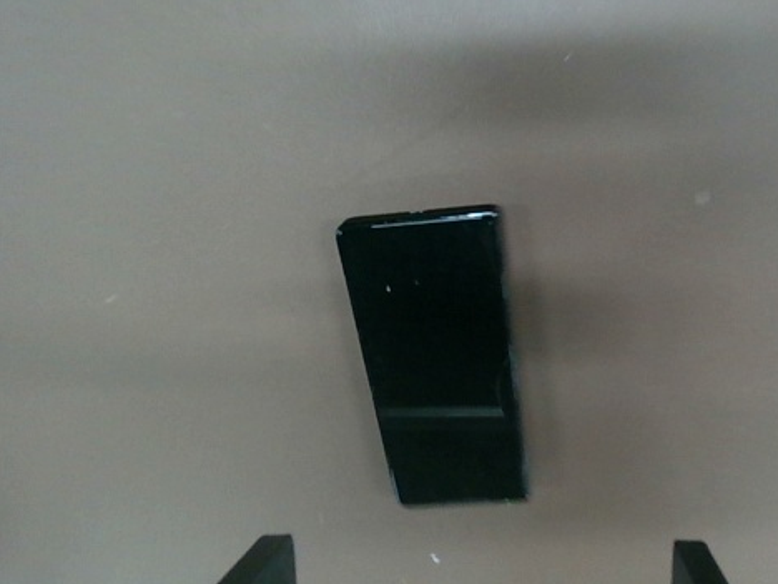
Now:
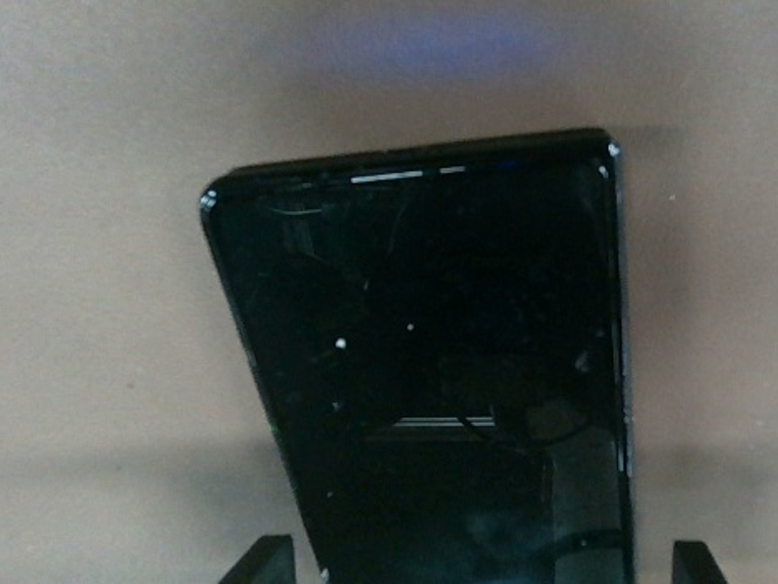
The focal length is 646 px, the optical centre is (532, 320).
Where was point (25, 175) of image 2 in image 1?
[266, 216]
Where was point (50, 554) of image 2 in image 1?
[244, 393]
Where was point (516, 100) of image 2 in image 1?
[460, 191]
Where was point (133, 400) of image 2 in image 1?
[295, 314]
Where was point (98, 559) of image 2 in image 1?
[266, 396]
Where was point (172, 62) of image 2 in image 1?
[329, 175]
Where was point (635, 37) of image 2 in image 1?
[505, 168]
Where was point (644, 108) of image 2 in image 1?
[510, 194]
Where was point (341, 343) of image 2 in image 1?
[389, 286]
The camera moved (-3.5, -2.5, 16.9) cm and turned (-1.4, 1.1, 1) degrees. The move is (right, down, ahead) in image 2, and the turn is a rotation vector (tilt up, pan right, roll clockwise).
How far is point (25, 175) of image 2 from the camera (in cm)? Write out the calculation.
Match in image 1: (266, 216)
Lens distortion: small
Corrected for the turn = (266, 216) rotated by (1.4, -1.1, -1) degrees = (248, 204)
Shift in x = 248 − 25 = 223 px
Pixels from centre = 248 − 532 = -284 px
Depth = (focal length × move right − pixels from centre × move ahead) ÷ shift = (646 × (-3.5) − (-284) × 16.9) ÷ 223 = (-2261 − (-4799.6)) ÷ 223 = 2538.6 ÷ 223 = 11.4 cm
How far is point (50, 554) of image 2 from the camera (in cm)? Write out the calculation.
Match in image 1: (244, 393)
Lens distortion: small
Corrected for the turn = (244, 393) rotated by (1.4, -1.1, -1) degrees = (231, 383)
Shift in x = 231 − 50 = 181 px
Pixels from centre = 231 − 532 = -301 px
Depth = (focal length × move right − pixels from centre × move ahead) ÷ shift = (646 × (-3.5) − (-301) × 16.9) ÷ 181 = (-2261 − (-5086.9)) ÷ 181 = 2825.9 ÷ 181 = 15.6 cm
